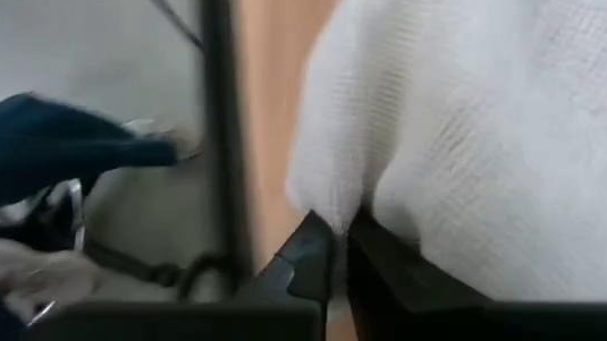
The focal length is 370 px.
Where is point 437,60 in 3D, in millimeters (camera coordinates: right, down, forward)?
(38, -31, 103)

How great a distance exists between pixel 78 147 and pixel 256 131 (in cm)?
59.0

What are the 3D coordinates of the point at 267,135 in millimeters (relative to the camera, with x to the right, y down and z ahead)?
(-12, -12, 124)

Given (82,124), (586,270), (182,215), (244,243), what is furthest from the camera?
(182,215)

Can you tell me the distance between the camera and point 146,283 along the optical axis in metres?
0.937

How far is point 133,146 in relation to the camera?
65.5cm

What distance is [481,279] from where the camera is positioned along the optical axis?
0.095 meters

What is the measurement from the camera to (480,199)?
0.096 meters

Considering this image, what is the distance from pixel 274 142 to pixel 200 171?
2.871ft

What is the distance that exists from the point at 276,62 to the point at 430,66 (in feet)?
0.170

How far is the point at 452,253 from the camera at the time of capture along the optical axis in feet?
0.313

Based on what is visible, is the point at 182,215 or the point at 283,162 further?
the point at 182,215

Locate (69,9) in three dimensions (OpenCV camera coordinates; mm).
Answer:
(-776, -535, 1192)

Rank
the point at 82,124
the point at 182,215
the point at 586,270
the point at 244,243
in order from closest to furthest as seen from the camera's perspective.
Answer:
the point at 586,270 < the point at 244,243 < the point at 82,124 < the point at 182,215

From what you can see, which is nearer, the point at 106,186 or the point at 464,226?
the point at 464,226

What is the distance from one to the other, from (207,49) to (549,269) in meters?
0.132

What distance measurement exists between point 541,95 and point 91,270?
2.990 ft

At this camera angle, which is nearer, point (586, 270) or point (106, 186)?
point (586, 270)

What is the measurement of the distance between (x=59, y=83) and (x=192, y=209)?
66.0 cm

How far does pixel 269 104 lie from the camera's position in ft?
0.412

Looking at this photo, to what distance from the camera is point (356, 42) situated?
104 mm

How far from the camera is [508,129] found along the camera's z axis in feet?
0.321

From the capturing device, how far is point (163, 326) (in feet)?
0.111
